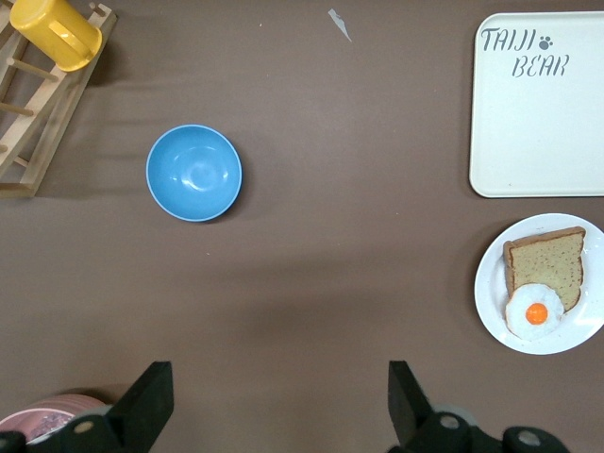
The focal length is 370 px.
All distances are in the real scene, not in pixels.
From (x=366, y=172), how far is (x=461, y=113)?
6.61 inches

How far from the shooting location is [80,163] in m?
0.560

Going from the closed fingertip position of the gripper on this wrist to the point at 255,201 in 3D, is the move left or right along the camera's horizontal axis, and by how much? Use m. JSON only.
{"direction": "left", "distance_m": 0.066}

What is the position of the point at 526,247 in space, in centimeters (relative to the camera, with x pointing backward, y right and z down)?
(-53.5, 32.6, 2.5)

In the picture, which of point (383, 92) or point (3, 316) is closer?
point (383, 92)

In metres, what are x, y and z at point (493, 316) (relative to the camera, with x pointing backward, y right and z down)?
(-0.566, 0.293, 0.134)

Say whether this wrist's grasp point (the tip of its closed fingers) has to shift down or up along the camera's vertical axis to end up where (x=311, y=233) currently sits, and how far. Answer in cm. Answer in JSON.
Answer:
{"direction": "up", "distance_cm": 5.8}

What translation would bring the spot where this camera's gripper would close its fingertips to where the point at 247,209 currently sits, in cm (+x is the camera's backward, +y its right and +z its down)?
(-40.4, -7.8, -9.4)

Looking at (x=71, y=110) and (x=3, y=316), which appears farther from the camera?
(x=3, y=316)

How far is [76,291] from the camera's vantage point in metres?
0.584

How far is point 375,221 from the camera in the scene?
22.44 inches

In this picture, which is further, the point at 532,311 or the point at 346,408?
the point at 346,408

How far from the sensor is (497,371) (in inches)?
23.62

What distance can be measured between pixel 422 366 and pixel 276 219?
0.339 m

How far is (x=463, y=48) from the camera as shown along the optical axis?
0.539 m

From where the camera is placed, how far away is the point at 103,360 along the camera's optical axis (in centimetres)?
59.8

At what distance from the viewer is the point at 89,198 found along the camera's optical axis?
566mm

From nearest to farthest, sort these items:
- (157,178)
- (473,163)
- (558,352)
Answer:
(157,178), (473,163), (558,352)

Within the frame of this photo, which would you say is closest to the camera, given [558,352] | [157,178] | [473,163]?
[157,178]

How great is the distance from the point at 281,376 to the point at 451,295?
305mm

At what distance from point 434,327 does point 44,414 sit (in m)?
0.636

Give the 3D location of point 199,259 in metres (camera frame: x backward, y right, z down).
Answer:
(-0.577, -0.166, 0.045)

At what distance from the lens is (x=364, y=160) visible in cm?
55.9

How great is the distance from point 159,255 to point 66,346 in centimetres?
22.2

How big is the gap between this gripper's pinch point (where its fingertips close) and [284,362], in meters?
0.460

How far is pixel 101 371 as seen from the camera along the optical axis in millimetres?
601

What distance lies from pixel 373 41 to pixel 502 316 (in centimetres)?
46.5
